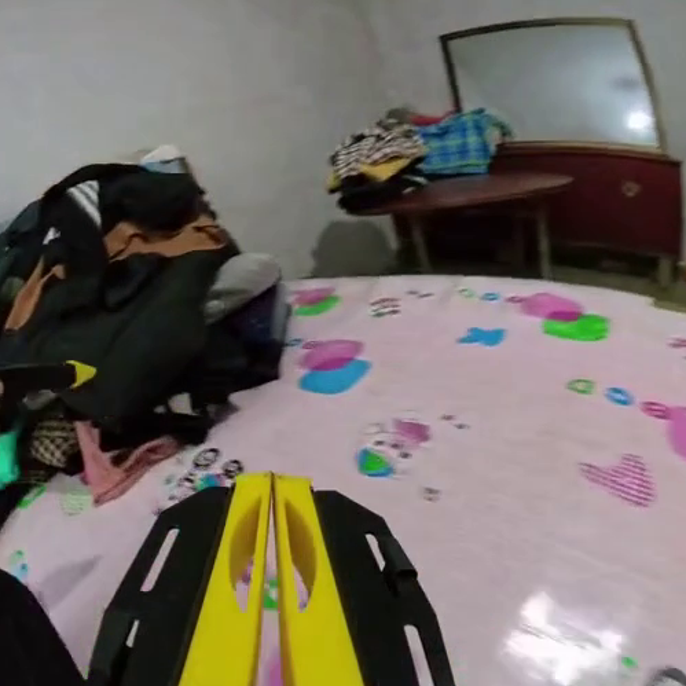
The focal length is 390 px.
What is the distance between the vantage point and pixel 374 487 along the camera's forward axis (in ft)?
1.43

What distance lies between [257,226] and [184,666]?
236.2cm

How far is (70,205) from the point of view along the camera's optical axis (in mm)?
705

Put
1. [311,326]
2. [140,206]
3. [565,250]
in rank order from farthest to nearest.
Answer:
[565,250]
[311,326]
[140,206]

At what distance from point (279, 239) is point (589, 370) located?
208.8 cm

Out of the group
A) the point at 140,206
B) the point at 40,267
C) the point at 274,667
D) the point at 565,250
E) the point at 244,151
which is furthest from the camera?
the point at 565,250

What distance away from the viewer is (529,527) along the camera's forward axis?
0.34 m

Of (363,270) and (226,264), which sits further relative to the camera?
(363,270)

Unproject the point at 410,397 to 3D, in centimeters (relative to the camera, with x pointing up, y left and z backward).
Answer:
(-7.8, -10.2, -58.1)

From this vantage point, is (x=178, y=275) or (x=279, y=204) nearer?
(x=178, y=275)

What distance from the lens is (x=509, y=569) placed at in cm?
30.3

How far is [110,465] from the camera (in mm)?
540

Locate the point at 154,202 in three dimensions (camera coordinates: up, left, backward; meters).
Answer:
(0.317, 0.371, -0.753)

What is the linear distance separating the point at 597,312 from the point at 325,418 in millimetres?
559

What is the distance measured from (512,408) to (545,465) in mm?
109

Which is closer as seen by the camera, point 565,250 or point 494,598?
point 494,598

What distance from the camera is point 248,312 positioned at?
2.543 ft

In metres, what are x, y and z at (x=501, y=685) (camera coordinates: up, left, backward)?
(-0.245, -0.140, -0.210)

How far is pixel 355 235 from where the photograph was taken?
2.84 meters

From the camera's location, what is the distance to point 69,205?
705 mm

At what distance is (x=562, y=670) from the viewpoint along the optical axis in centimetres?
20.8

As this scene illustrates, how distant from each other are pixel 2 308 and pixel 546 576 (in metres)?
0.96

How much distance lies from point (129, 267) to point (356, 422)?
0.50 m
